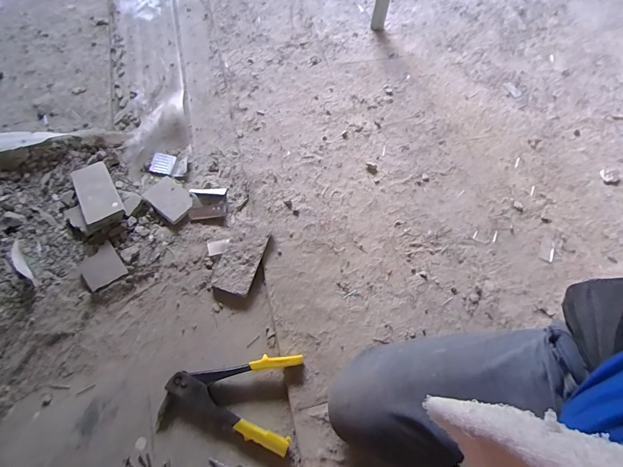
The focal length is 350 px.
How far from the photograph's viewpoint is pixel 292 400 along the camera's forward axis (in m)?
0.65

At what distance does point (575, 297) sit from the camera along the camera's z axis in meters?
0.47

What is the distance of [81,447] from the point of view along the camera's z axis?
567 mm

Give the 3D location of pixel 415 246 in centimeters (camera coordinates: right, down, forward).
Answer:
(23.5, 2.9, 79.8)

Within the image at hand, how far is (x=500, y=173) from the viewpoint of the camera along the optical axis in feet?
2.95

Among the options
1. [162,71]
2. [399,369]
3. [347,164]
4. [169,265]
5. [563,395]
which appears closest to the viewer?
[563,395]

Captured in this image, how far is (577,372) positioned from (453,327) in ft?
1.13

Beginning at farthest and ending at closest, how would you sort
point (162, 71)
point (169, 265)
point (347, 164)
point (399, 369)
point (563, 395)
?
point (162, 71) → point (347, 164) → point (169, 265) → point (399, 369) → point (563, 395)

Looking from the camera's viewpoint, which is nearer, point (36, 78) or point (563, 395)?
point (563, 395)

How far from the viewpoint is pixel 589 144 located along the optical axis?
94.9cm

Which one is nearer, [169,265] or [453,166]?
[169,265]

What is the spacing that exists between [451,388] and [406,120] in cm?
71.4

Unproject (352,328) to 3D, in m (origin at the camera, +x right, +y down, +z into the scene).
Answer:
(0.081, 0.189, 0.702)

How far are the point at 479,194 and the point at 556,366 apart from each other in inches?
21.36

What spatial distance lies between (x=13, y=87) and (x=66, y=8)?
31.2 cm

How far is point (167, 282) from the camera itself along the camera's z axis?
2.398 ft

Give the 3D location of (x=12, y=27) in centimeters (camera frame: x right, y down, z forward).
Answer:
(-89.1, -61.5, 104.5)

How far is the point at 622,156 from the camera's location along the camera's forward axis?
0.94 m

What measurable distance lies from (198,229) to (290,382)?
1.234ft

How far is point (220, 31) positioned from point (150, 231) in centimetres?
65.9

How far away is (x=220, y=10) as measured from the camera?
1076 mm

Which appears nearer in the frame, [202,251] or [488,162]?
[202,251]

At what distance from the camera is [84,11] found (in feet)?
3.49
